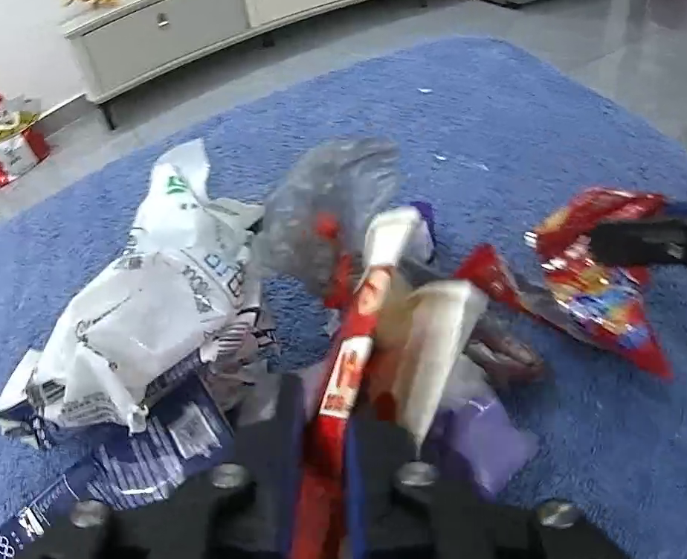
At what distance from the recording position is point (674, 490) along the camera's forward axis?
0.445 feet

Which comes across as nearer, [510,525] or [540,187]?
[510,525]

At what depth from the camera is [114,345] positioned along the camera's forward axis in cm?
12.3

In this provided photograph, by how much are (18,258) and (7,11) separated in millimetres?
1608

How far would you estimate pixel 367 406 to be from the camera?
116 millimetres

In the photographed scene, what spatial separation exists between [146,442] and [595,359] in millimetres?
185

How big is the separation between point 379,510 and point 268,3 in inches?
70.39

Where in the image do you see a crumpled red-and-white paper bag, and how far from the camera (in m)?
(389,332), 0.125 m

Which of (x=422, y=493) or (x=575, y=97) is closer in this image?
(x=422, y=493)

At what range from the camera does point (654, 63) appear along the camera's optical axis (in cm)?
139.0

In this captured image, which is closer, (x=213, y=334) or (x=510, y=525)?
(x=510, y=525)

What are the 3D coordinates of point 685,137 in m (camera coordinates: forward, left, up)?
(1.047, -1.041, 0.418)

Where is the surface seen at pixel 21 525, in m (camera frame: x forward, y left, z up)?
(0.121, 0.119, -0.094)

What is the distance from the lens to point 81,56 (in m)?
1.200

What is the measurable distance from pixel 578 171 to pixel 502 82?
0.413 ft

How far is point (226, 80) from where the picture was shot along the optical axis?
5.017 ft

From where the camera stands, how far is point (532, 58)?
1.203 feet

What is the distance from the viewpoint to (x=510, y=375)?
167 millimetres
